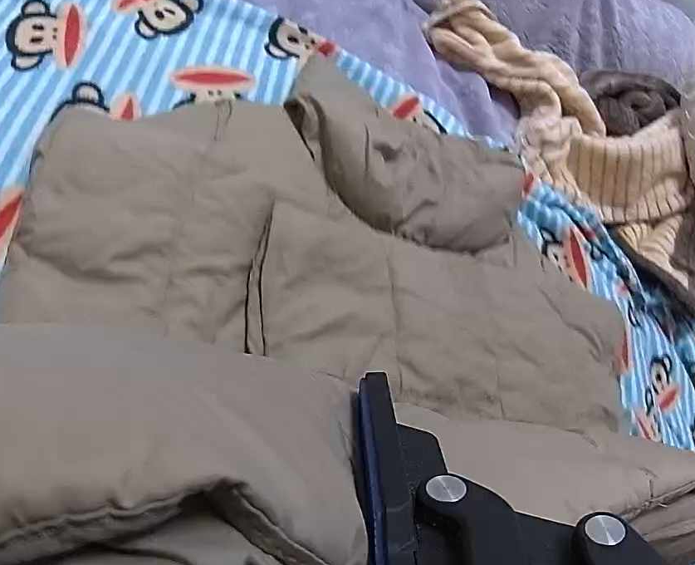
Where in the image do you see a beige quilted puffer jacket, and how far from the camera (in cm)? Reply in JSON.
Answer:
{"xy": [330, 272], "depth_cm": 33.3}

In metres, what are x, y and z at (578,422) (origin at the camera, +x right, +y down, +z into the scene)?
(0.202, 0.124, 0.406)

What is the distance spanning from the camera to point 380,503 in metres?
0.082

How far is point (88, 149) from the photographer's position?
0.273 m

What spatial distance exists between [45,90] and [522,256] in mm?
444

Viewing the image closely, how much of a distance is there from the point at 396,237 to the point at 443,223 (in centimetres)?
4.5

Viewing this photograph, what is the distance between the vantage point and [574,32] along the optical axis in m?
0.714

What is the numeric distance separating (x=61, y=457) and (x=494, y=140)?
609mm

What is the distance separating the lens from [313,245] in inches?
13.03

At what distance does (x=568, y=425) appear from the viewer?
1.299 ft

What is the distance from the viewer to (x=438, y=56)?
2.162 ft

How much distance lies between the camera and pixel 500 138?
23.51 inches

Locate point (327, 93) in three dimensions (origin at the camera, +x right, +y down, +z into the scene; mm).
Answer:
(-15, -149, 385)

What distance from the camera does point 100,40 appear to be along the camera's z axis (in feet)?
1.153

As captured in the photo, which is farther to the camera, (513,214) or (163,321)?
(513,214)

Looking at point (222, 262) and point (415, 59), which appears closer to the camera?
point (222, 262)

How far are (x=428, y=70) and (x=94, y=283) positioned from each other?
1.628ft

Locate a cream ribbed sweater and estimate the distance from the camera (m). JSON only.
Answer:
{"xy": [621, 172], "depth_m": 0.626}

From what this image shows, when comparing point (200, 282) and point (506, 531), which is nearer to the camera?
point (506, 531)
